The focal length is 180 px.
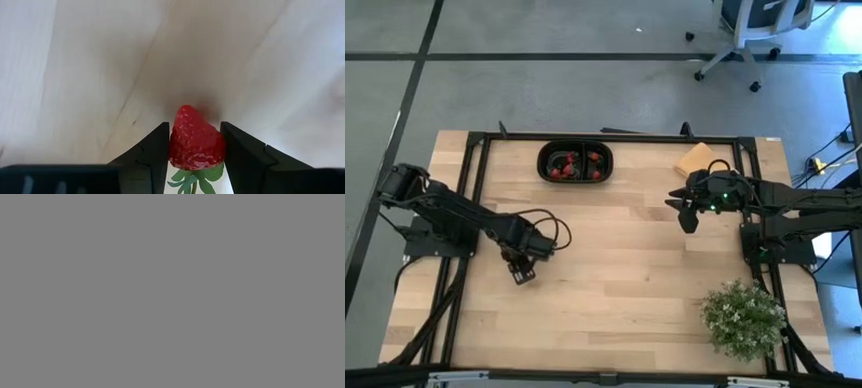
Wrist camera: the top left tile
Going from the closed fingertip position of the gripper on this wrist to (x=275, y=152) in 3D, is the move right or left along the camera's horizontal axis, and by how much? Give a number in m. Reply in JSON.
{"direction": "right", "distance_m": 0.028}

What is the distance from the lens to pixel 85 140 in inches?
4.44

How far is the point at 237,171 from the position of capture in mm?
69

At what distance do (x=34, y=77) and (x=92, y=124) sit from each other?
39mm

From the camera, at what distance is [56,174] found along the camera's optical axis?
0.04m

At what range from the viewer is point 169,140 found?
0.09m

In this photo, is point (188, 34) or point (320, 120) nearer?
point (188, 34)

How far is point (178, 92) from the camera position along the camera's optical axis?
9.8 centimetres

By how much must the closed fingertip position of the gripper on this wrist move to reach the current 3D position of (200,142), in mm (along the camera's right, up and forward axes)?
(2, -1, -28)

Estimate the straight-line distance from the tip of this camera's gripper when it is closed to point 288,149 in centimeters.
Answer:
7.3

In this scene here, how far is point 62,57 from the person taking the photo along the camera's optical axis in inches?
3.42

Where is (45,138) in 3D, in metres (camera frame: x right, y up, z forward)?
(-0.083, -0.025, 0.111)

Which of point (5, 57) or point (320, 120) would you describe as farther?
point (320, 120)

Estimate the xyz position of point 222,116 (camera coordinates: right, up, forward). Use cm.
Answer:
(2.9, -1.1, 10.7)

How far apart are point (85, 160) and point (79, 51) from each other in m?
0.08

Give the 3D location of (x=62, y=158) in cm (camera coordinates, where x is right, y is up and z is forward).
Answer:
(-7.7, -4.1, 12.0)

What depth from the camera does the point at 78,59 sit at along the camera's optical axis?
0.09 m

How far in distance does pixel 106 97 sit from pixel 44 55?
0.04 meters

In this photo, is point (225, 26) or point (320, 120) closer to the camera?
point (225, 26)

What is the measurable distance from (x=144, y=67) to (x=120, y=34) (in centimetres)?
1.9

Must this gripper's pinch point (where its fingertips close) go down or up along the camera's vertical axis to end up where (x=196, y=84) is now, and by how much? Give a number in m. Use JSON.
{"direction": "up", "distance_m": 0.027}

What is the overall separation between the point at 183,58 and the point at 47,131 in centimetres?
9.6

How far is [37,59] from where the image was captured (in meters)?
0.09

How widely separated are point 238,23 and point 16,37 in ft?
0.34

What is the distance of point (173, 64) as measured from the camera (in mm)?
90
